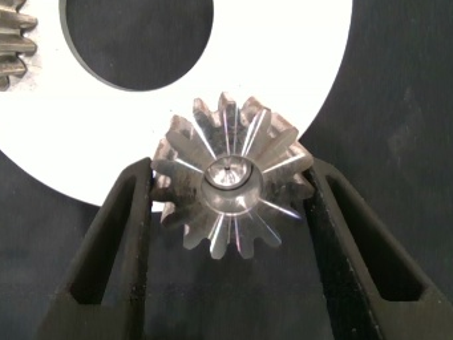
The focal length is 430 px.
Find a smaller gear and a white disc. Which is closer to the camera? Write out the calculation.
Smaller gear: pixel (231, 160), depth ≈ 10.5 cm
White disc: pixel (72, 126), depth ≈ 15.6 cm
Compare the depths: 10.5 < 15.6
Answer: smaller gear
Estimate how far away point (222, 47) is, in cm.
14.4
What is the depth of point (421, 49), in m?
0.144
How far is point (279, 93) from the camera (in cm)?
14.7
